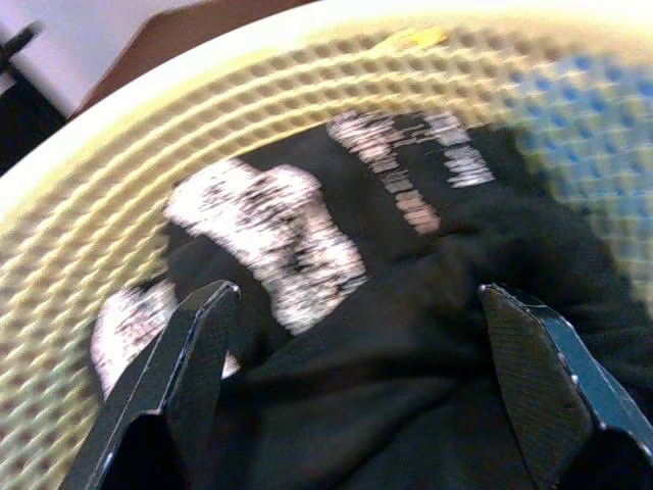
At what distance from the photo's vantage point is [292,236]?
0.522 ft

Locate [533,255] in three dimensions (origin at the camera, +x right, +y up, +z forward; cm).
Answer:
(5.4, -0.3, 10.7)

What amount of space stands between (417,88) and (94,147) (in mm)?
144

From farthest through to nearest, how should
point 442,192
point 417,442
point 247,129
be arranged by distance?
point 247,129 > point 442,192 > point 417,442

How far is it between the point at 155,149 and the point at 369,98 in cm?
10.4

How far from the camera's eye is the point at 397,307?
0.12m

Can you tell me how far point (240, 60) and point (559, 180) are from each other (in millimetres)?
143

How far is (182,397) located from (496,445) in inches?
2.92

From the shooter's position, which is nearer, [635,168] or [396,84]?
[635,168]

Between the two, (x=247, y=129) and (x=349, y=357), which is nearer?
(x=349, y=357)

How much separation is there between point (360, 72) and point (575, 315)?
0.443ft

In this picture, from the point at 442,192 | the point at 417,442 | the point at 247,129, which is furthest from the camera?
the point at 247,129

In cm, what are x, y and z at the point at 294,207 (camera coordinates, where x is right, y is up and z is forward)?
(-1.3, 1.4, 16.3)

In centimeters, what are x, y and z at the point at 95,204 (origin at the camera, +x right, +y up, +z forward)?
(-10.6, 1.8, 19.0)

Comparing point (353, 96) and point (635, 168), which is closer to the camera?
point (635, 168)

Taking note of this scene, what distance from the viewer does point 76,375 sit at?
18.6 centimetres

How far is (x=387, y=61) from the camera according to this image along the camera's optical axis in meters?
0.18

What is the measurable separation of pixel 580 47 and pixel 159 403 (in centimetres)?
15.2

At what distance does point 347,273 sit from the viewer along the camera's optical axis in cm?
14.2

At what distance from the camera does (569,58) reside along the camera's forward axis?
13.4 centimetres

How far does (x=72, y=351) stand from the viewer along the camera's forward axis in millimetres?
187

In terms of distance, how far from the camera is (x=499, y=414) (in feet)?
0.34

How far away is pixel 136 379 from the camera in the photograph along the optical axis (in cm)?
7.0
